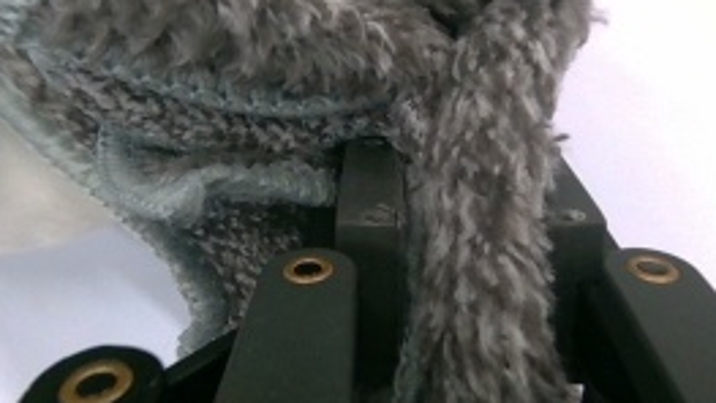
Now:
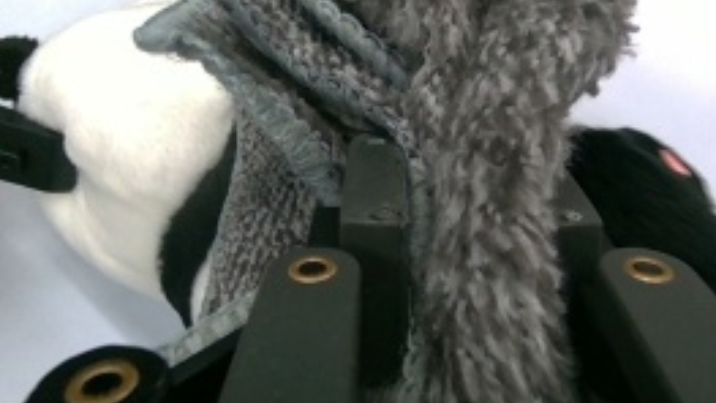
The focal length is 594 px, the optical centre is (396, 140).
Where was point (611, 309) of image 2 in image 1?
on the gripper
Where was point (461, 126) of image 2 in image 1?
moved
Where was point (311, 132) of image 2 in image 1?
moved
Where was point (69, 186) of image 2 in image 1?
moved
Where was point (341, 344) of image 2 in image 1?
on the gripper
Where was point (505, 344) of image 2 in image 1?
moved
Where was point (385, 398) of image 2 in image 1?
moved
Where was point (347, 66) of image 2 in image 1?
moved
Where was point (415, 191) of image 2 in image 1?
moved
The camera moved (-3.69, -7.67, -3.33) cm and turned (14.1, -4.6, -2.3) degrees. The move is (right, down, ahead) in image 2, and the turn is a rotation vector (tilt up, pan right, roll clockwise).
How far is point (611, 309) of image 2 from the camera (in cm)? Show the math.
In image 1: it moves with the camera, so can't triangulate
Estimated depth ≈ 6.7 cm
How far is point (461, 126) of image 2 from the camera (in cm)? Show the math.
In image 1: it moved, so can't triangulate
Estimated depth ≈ 8.1 cm
